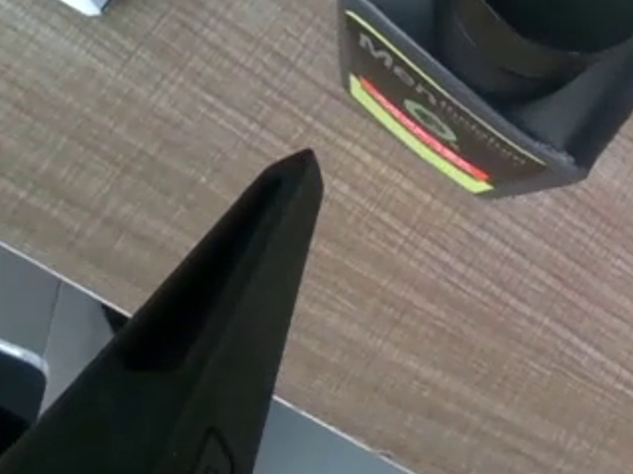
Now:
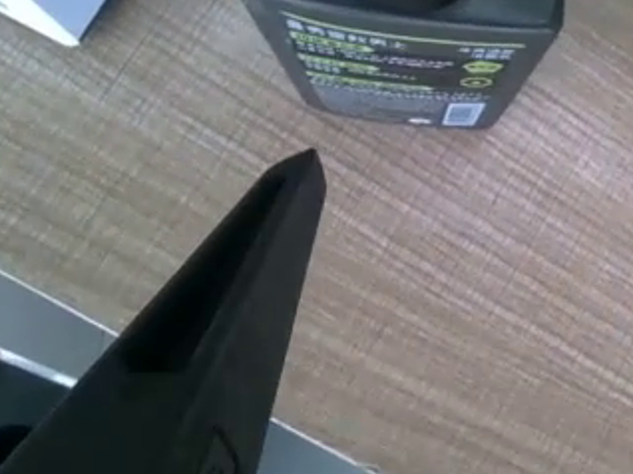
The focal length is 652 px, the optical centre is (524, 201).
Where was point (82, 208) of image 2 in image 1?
[97, 184]
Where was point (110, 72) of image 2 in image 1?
[129, 45]
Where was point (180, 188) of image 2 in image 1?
[200, 168]
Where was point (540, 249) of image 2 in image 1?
[556, 244]
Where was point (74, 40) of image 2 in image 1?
[95, 10]
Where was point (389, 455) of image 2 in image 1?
[401, 441]
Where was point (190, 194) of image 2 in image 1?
[209, 174]
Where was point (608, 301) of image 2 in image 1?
[618, 297]
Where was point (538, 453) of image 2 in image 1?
[545, 441]
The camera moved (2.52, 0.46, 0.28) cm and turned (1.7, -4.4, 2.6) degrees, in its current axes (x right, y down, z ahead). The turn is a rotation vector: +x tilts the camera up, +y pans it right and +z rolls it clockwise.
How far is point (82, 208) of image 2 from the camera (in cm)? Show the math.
In image 1: (97, 184)
Lens distortion: small
Corrected for the turn = (97, 184) rotated by (-1.7, 4.4, -2.6) degrees = (165, 221)
Parallax in x = 165 - 82 = 83 px
Pixels from centre = 165 - 524 = -359 px
Depth = (focal length * move right - pixels from centre * move ahead) / parallax = (652 * 2.52 - (-359) * 0.28) / 83 = (1643.04 - (-100.52)) / 83 = 1743.56 / 83 = 21.0 cm
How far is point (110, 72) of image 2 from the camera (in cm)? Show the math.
In image 1: (129, 45)
Lens distortion: small
Corrected for the turn = (129, 45) rotated by (-1.7, 4.4, -2.6) degrees = (191, 87)
Parallax in x = 191 - 110 = 81 px
Pixels from centre = 191 - 524 = -333 px
Depth = (focal length * move right - pixels from centre * move ahead) / parallax = (652 * 2.52 - (-333) * 0.28) / 81 = (1643.04 - (-93.24)) / 81 = 1736.28 / 81 = 21.4 cm
